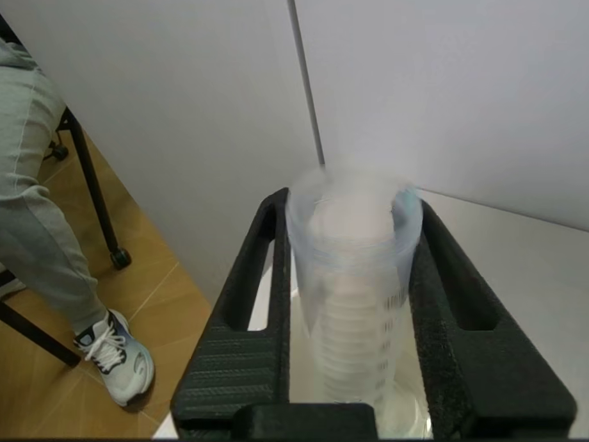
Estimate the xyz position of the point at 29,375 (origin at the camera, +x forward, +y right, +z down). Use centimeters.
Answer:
(123.7, -77.9, 45.5)

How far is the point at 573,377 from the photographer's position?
214 millimetres

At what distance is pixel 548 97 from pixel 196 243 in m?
0.646

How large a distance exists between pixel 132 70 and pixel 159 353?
967 millimetres

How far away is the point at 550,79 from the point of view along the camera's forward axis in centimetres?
20.7

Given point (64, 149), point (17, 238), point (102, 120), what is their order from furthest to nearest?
point (64, 149)
point (17, 238)
point (102, 120)

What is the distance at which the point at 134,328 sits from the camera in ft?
4.194

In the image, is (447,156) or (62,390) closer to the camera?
(447,156)

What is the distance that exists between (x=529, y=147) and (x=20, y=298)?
1696 mm

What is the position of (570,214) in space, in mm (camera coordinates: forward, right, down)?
(266, 184, -4)

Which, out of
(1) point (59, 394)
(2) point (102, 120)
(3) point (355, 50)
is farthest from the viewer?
(1) point (59, 394)

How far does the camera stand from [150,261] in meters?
1.446

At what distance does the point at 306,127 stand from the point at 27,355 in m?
1.346

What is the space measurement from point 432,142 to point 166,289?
1.219 meters

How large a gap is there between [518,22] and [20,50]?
119.3 centimetres

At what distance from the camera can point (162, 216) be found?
76.3 centimetres

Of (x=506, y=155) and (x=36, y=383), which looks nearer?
(x=506, y=155)

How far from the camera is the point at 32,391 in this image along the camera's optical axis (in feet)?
3.942

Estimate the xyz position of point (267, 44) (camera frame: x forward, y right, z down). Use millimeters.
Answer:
(296, -19, -127)

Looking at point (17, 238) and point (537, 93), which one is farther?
point (17, 238)

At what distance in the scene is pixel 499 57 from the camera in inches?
8.34

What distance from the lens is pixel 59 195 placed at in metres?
1.816

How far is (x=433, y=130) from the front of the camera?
272mm
